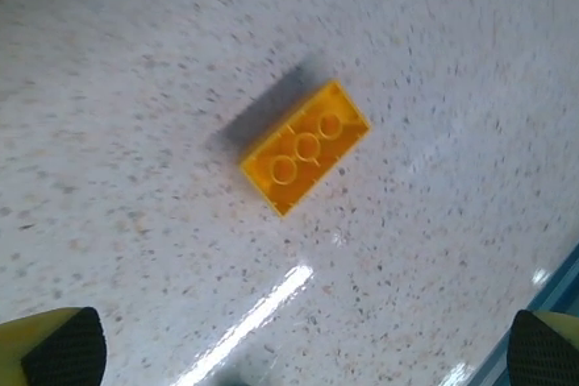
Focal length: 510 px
- Any idea how wide the yellow lego at <312, 138> is (inches)?
- 1.3 inches
